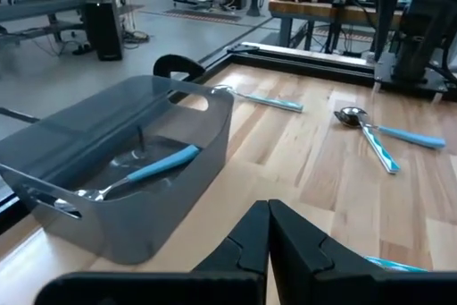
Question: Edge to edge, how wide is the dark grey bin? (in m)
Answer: 0.198 m.

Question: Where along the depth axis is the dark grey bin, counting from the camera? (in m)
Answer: 0.329 m.

